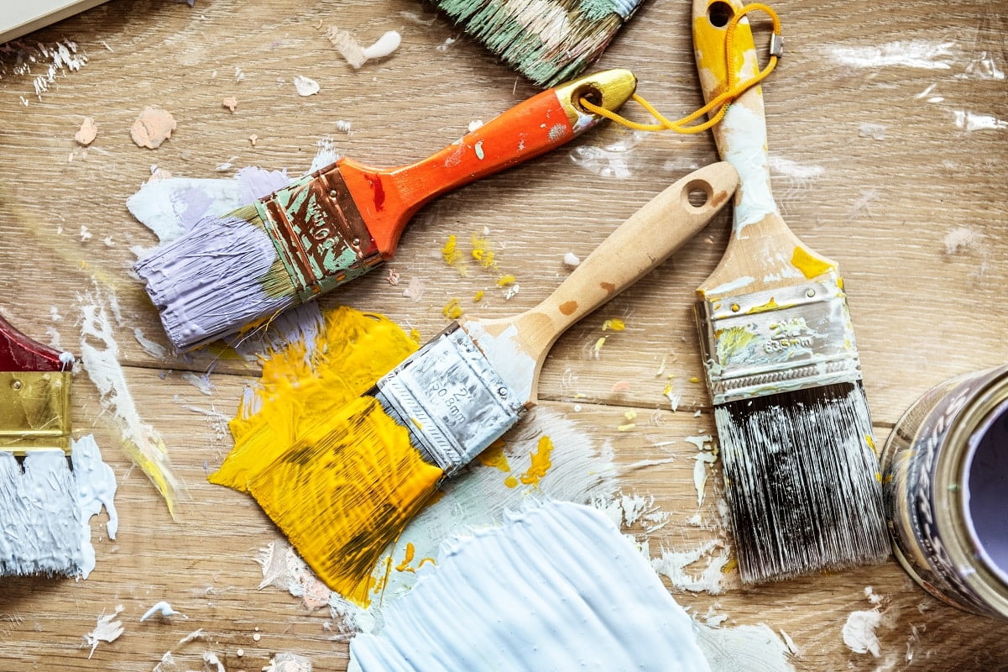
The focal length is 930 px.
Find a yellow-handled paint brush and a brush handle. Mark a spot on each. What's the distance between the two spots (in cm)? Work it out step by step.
Yellow-handled paint brush: pixel (451, 402), depth: about 34.1 cm
Brush handle: pixel (479, 152), depth: about 34.7 cm
Offset in the image plane: about 9.4 cm
Depth offset = 34.7 - 34.1 = 0.6 cm
Distance = sqrt(offset in the image plane^2 + depth offset^2) = sqrt(9.4^2 + 0.6^2) = 9.4 cm
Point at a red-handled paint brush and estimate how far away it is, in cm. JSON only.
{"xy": [342, 217], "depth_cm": 34.6}
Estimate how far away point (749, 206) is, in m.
0.349
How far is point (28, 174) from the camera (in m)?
0.362
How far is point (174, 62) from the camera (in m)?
0.362
